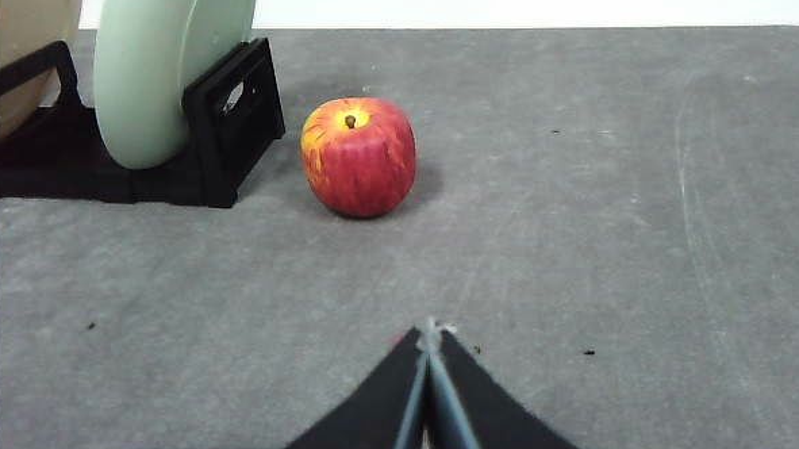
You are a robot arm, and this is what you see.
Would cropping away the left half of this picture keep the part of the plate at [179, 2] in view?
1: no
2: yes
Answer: 1
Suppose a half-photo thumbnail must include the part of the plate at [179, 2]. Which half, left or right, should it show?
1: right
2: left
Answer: 2
